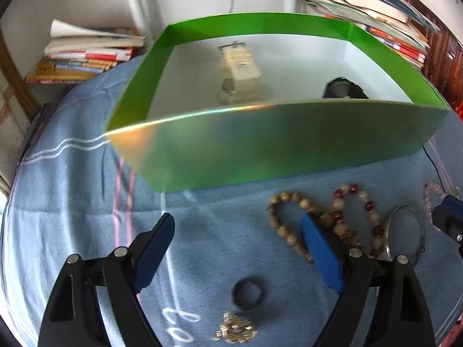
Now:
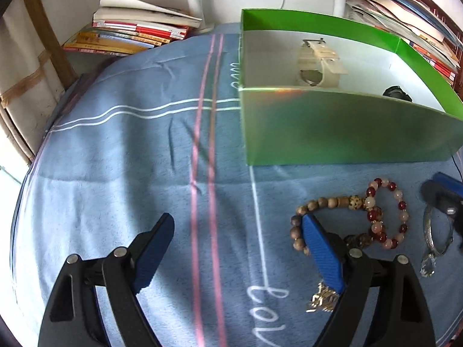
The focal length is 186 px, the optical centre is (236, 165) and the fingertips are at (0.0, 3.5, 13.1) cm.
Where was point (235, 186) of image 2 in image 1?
[148, 213]
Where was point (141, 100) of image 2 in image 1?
[86, 131]
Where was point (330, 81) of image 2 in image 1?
[248, 87]
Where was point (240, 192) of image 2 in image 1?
[152, 219]
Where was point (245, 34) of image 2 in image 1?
[174, 50]
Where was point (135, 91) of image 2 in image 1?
[82, 122]
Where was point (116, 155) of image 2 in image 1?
[64, 188]
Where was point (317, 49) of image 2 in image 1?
[230, 55]
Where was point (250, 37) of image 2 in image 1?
[179, 52]
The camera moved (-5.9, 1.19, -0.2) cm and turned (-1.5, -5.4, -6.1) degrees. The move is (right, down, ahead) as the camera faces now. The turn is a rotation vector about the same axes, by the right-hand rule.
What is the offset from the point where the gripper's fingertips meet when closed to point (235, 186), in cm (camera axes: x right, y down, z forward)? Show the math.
In image 1: (148, 213)
Lens distortion: too large to triangulate
Depth ≈ 13.8 cm
Right of the camera = (x − centre x) × depth / focal length = (235 − 236) × 13.8 / 186 = -0.1 cm
Down from the camera = (y − centre y) × depth / focal length = (186 − 165) × 13.8 / 186 = 1.6 cm
Offset = (right, down, depth) − fingertips = (-0.1, 1.6, 13.8) − (0.0, 3.5, 13.1) = (-0.1, -1.9, 0.7) cm
Between the fingers? maybe
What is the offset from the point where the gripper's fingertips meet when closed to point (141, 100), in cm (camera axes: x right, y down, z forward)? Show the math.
In image 1: (86, 131)
Lens distortion: too large to triangulate
Depth ≈ 21.0 cm
Right of the camera ≈ -12.3 cm
Down from the camera ≈ -8.4 cm
Offset = (right, down, depth) − fingertips = (-12.3, -8.4, 21.0) − (0.0, 3.5, 13.1) = (-12.3, -11.9, 7.9) cm
Between the fingers? no
